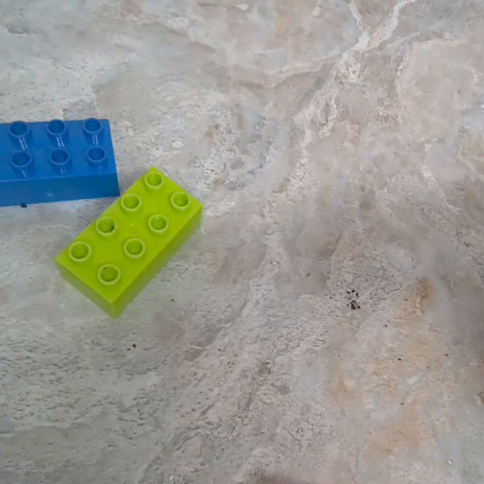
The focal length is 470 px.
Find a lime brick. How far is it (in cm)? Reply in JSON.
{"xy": [135, 237], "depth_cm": 21.4}
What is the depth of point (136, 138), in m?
0.257
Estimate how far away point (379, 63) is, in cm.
32.8
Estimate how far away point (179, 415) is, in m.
0.205
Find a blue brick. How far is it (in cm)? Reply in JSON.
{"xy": [45, 160], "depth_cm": 21.8}
